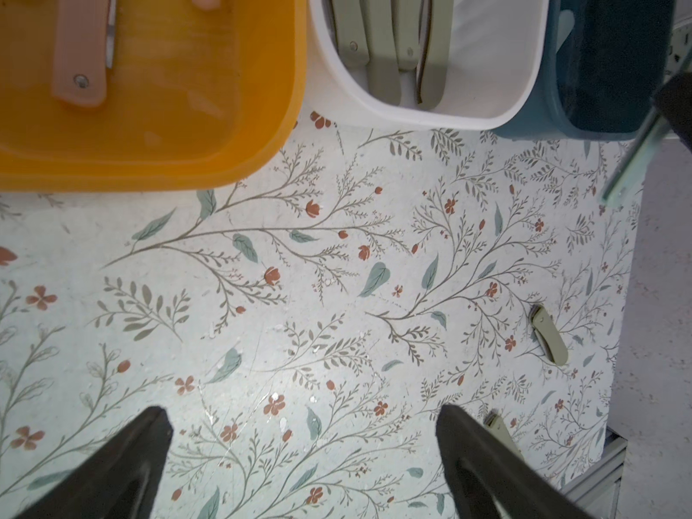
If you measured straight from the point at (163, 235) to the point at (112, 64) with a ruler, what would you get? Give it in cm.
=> 8.7 cm
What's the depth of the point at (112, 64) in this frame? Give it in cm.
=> 13.6 cm
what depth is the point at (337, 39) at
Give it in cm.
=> 18.8 cm
